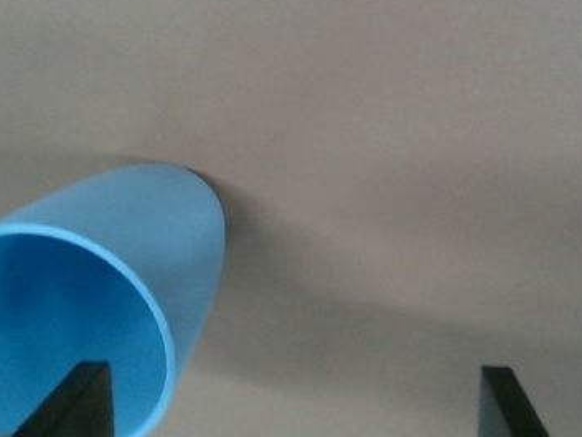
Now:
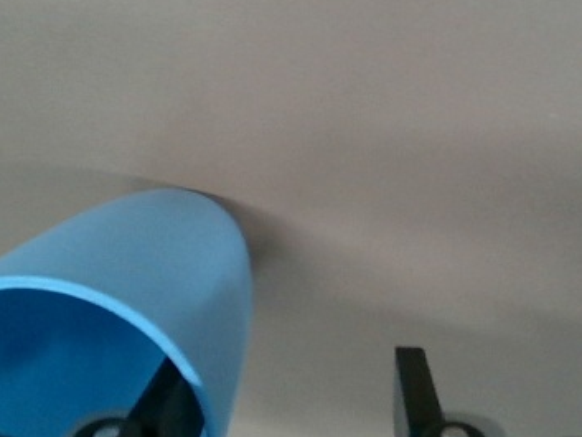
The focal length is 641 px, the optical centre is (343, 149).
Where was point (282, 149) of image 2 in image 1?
[255, 128]
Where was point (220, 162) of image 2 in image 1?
[199, 140]
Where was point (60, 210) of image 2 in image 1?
[56, 186]
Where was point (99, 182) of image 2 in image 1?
[91, 160]
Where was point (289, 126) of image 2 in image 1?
[260, 107]
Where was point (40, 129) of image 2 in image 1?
[37, 113]
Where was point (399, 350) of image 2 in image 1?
on the gripper
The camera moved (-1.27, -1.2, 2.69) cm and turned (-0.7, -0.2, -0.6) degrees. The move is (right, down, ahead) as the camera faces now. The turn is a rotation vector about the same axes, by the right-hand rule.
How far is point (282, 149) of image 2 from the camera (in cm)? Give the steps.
Same point in image 1: (255, 128)
Lens distortion: small
Without the rotation = (255, 128) rotated by (0.7, 0.2, 0.6) degrees = (258, 119)
Parallax in y = 119 − 149 = -30 px
Pixels from centre = 119 − 149 = -30 px
Depth = (focal length × move down − pixels from centre × move ahead) / parallax = (641 × (-1.2) − (-30) × 2.69) / (-30) = (-769.2 − (-80.7)) / (-30) = -688.5 / (-30) = 22.9 cm
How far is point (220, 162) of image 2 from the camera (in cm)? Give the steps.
Same point in image 1: (199, 140)
Lens distortion: small
Without the rotation = (199, 140) rotated by (0.7, 0.2, 0.6) degrees = (201, 131)
Parallax in y = 131 − 162 = -31 px
Pixels from centre = 131 − 149 = -18 px
Depth = (focal length × move down − pixels from centre × move ahead) / parallax = (641 × (-1.2) − (-18) × 2.69) / (-31) = (-769.2 − (-48.42)) / (-31) = -720.78 / (-31) = 23.3 cm
